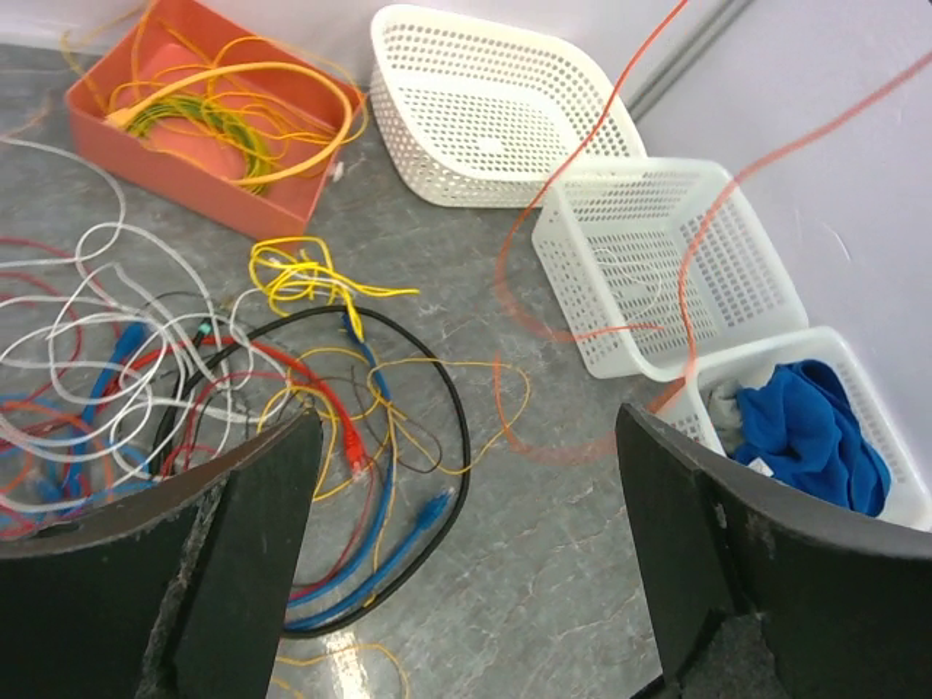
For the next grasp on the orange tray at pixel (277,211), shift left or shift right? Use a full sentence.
To grasp the orange tray at pixel (277,211), the jaws have to slide left.
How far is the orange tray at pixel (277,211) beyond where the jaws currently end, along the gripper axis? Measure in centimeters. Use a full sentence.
The axial distance from the jaws to the orange tray at pixel (277,211) is 31 centimeters.
